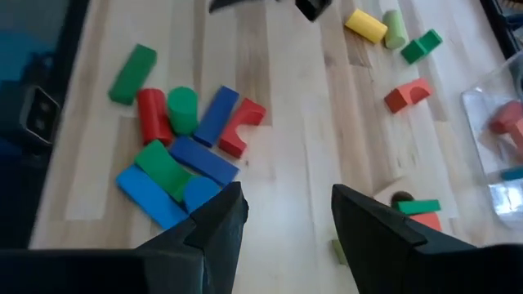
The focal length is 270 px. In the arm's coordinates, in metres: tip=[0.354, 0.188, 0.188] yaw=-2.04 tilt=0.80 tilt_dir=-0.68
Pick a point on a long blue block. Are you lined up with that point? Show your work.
Long blue block: at (213, 123)
Going straight down, the gripper lands at: (237, 237)
Offset right in the image ≈ -0.036 m
Offset up in the image ≈ 0.120 m
Image right, in the arm's axes = (cos(yaw), sin(yaw)) = (cos(-2.04), sin(-2.04)) = (-0.452, -0.892)
Image up, in the arm's axes = (-sin(yaw), cos(yaw)) = (0.892, -0.452)
Move = offset right × image right + offset up × image up = -0.036 × (-0.452, -0.892) + 0.120 × (0.892, -0.452) = (0.123, -0.022) m
Target = tip + move = (0.354, 0.188) + (0.123, -0.022) = (0.477, 0.166) m
Distance to move = √(0.123² + (-0.022)²) = 0.125 m
Lined up (within 0.02 m)? 0.125 ≥ 0.02, so no
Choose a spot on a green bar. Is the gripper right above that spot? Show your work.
Green bar: at (133, 74)
Going straight down, the gripper lands at: (237, 237)
Offset right in the image ≈ -0.130 m
Offset up in the image ≈ 0.167 m
Image right, in the arm's axes = (cos(yaw), sin(yaw)) = (cos(-2.04), sin(-2.04)) = (-0.452, -0.892)
Image up, in the arm's axes = (-sin(yaw), cos(yaw)) = (0.892, -0.452)
Move = offset right × image right + offset up × image up = -0.130 × (-0.452, -0.892) + 0.167 × (0.892, -0.452) = (0.208, 0.040) m
Target = tip + move = (0.354, 0.188) + (0.208, 0.040) = (0.562, 0.228) m
Distance to move = √(0.208² + 0.040²) = 0.212 m
Lined up (within 0.02 m)? 0.212 ≥ 0.02, so no
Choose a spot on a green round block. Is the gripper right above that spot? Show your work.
Green round block: at (182, 98)
Going straight down, the gripper lands at: (237, 237)
Offset right in the image ≈ -0.067 m
Offset up in the image ≈ 0.119 m
Image right, in the arm's axes = (cos(yaw), sin(yaw)) = (cos(-2.04), sin(-2.04)) = (-0.452, -0.892)
Image up, in the arm's axes = (-sin(yaw), cos(yaw)) = (0.892, -0.452)
Move = offset right × image right + offset up × image up = -0.067 × (-0.452, -0.892) + 0.119 × (0.892, -0.452) = (0.136, 0.006) m
Target = tip + move = (0.354, 0.188) + (0.136, 0.006) = (0.490, 0.194) m
Distance to move = √(0.136² + 0.006²) = 0.136 m
Lined up (within 0.02 m)? 0.136 ≥ 0.02, so no
